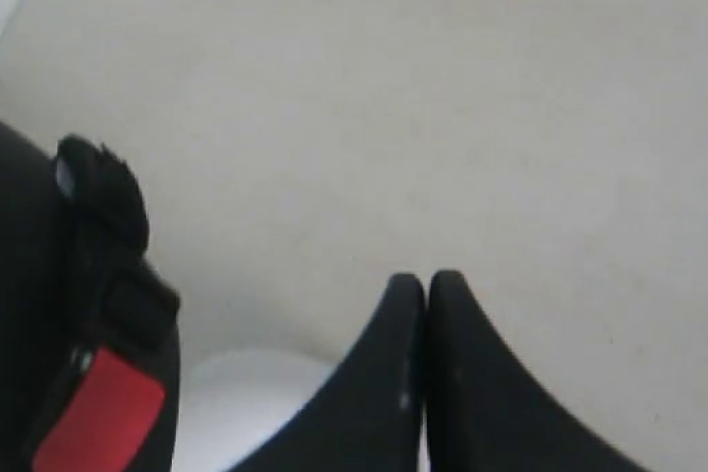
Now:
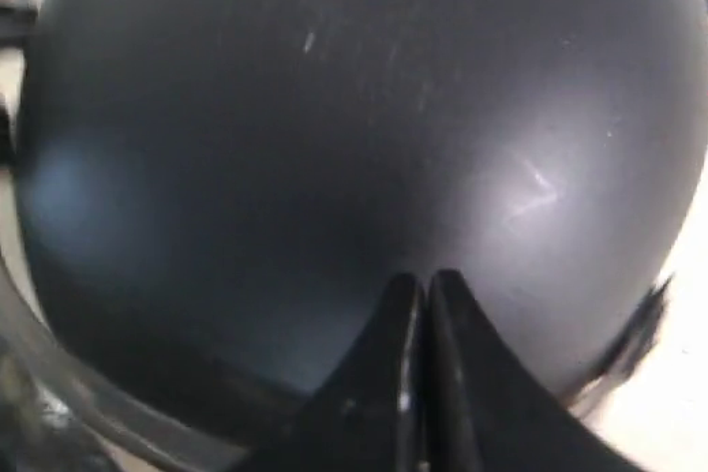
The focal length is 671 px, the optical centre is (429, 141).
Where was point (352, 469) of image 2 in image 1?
on the gripper
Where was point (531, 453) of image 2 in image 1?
on the gripper
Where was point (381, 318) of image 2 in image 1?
on the gripper
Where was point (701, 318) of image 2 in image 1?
out of view
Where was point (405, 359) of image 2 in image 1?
on the gripper
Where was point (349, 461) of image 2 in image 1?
on the gripper
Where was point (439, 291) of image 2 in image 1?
on the gripper
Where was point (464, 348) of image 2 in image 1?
on the gripper
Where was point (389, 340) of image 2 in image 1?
on the gripper
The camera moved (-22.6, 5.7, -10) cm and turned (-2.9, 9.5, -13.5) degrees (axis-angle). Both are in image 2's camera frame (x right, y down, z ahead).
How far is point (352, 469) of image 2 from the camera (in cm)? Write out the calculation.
Match in image 1: it moves with the camera, so can't triangulate
Depth by eye ≈ 6.3 cm
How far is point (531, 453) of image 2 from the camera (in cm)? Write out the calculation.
Match in image 1: it moves with the camera, so can't triangulate
Depth by eye ≈ 6.6 cm
